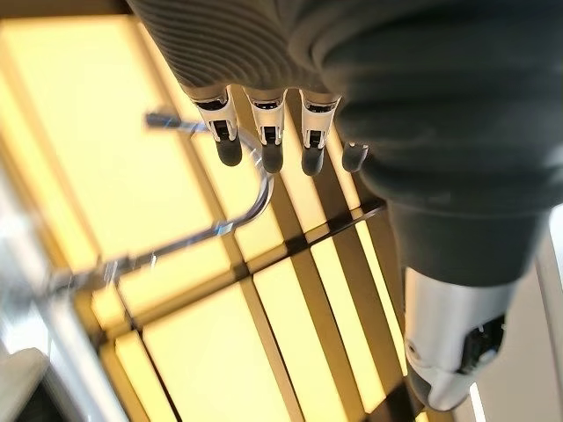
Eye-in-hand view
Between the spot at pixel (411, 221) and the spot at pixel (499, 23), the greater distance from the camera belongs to the spot at pixel (411, 221).
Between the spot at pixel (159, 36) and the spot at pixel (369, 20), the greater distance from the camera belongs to the spot at pixel (159, 36).
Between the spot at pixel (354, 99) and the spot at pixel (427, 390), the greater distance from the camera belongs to the spot at pixel (427, 390).
